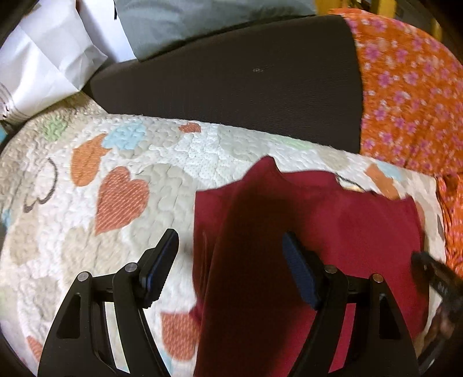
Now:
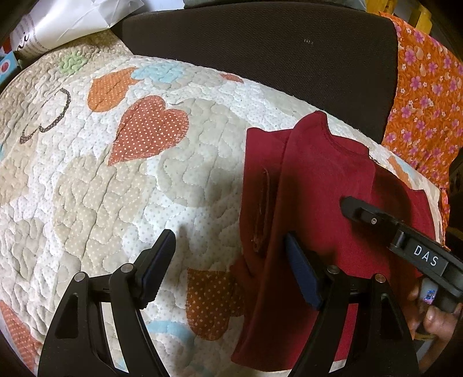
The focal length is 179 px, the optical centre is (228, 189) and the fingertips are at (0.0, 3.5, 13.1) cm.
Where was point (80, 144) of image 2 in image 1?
[72, 217]
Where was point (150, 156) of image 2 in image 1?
[123, 226]
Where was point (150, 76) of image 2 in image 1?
[117, 143]
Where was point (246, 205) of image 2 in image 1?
[195, 263]
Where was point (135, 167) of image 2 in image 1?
[114, 236]
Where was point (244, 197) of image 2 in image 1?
[194, 256]
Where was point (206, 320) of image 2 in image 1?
[178, 346]
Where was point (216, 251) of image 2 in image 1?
[179, 299]
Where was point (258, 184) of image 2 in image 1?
[202, 246]
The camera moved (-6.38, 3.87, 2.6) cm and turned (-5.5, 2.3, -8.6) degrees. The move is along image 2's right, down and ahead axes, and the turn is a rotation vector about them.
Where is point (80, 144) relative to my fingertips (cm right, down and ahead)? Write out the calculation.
Same point in image 1: (72, 217)
Lens distortion: too large to triangulate
Depth ≈ 14.2 cm
Right of the camera ≈ -16.4 cm
Down from the camera ≈ -5.0 cm
Offset = (right, down, depth) − fingertips = (-16.4, -5.0, 14.2) − (0.0, 3.5, 13.1) = (-16.4, -8.5, 1.1) cm
Would the fingertips close on that exact spot? no
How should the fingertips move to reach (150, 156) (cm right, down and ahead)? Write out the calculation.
Same point in image 1: (123, 226)
Lens distortion: too large to triangulate
Depth ≈ 15.7 cm
Right of the camera ≈ -7.4 cm
Down from the camera ≈ -3.2 cm
Offset = (right, down, depth) − fingertips = (-7.4, -3.2, 15.7) − (0.0, 3.5, 13.1) = (-7.4, -6.7, 2.6) cm
Would the fingertips close on that exact spot? no
